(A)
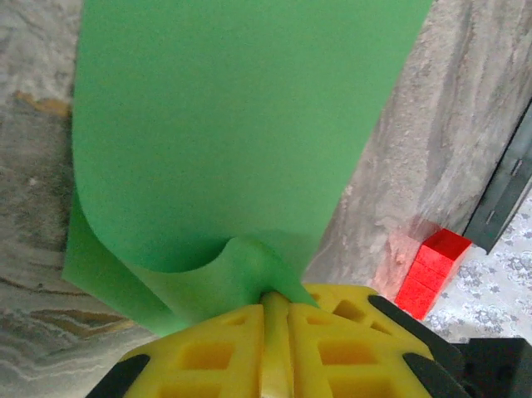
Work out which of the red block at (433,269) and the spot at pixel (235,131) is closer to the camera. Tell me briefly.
The spot at pixel (235,131), by the look of it.
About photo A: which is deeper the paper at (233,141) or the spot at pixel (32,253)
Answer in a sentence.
The paper at (233,141) is farther.
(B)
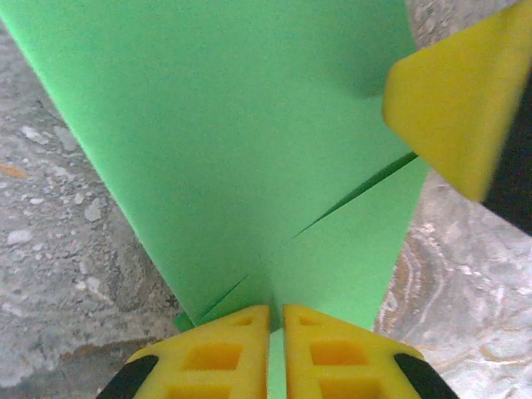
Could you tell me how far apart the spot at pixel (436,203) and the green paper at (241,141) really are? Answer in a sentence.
My estimate is 0.080 metres.
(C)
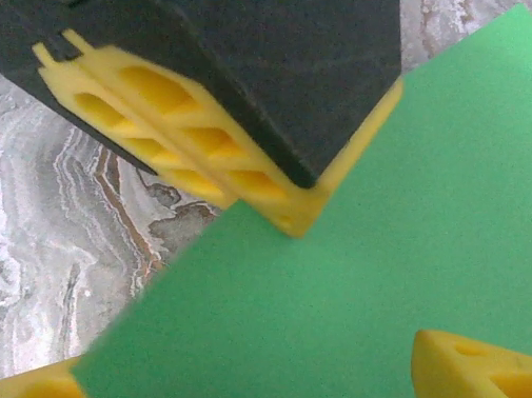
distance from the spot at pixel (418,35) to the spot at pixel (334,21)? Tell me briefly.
Roughly 0.128 metres.
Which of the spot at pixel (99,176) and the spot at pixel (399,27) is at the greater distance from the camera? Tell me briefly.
Looks like the spot at pixel (99,176).
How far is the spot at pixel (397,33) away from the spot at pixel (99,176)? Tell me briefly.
Close to 0.094 metres.
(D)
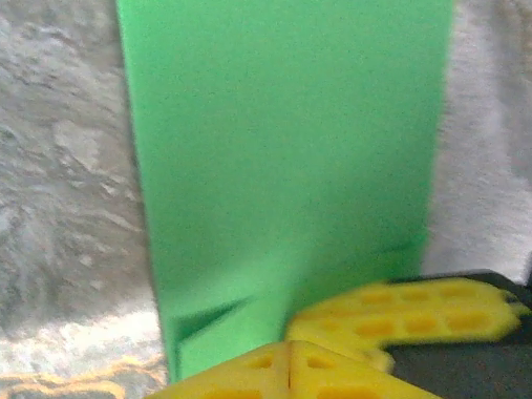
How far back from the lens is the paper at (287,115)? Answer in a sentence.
It's about 0.106 metres away.
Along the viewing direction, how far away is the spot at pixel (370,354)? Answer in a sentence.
I'd say 0.096 metres.
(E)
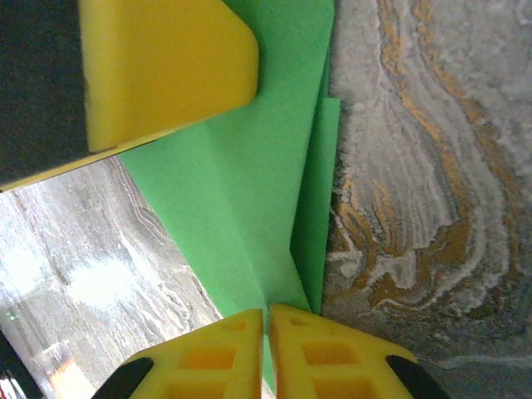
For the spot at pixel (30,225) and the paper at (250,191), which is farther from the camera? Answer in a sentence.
The spot at pixel (30,225) is further away.
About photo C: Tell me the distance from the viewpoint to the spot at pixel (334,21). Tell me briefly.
Somewhere near 0.059 metres.
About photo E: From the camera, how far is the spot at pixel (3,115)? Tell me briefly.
About 0.043 metres from the camera.
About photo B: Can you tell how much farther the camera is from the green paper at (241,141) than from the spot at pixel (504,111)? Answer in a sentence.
It's 0.028 metres farther away.
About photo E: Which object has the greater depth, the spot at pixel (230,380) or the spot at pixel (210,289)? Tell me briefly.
the spot at pixel (210,289)
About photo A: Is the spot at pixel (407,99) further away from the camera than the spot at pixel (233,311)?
Yes.
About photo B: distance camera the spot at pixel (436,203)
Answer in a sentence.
I'd say 0.120 metres.
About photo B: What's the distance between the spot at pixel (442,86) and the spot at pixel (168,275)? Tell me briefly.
About 0.076 metres.
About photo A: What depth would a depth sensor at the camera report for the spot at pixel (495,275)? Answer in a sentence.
It's about 0.607 metres away.
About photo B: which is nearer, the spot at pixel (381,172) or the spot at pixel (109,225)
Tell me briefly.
The spot at pixel (109,225).
